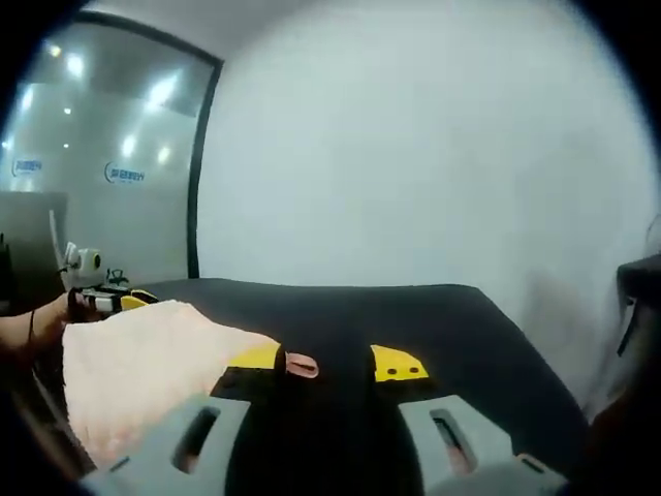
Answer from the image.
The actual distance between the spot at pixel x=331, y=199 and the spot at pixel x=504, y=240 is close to 0.56 metres.
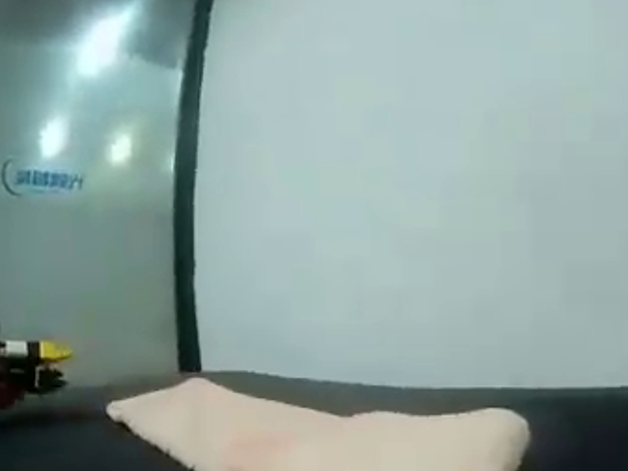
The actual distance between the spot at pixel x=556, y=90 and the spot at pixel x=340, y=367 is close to 0.64 metres.
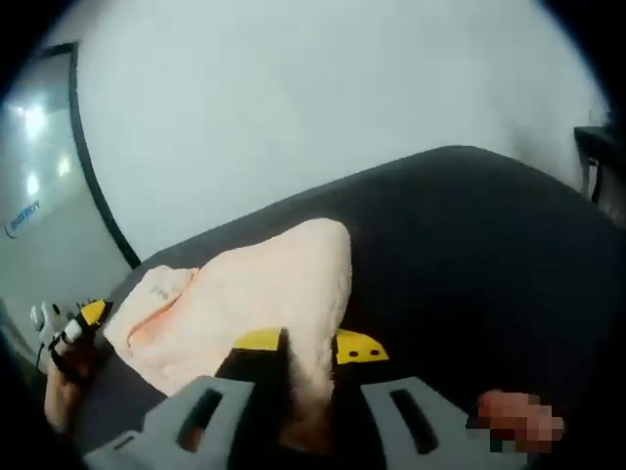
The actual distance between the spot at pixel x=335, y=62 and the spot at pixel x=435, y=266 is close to 0.43 metres.
